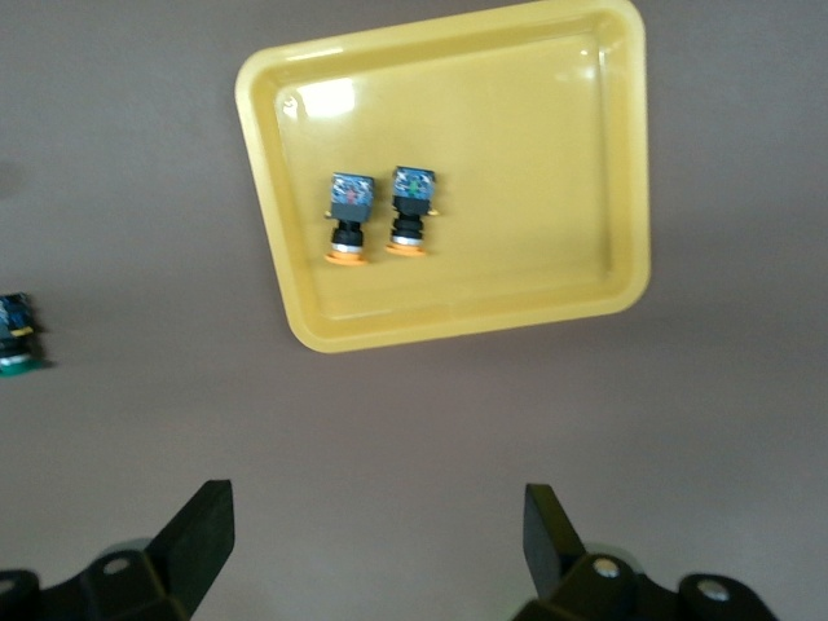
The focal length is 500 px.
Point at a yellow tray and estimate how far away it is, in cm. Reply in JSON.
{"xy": [519, 102], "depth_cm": 43.5}
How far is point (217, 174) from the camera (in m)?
0.456
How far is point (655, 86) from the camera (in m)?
0.428
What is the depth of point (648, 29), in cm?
41.6
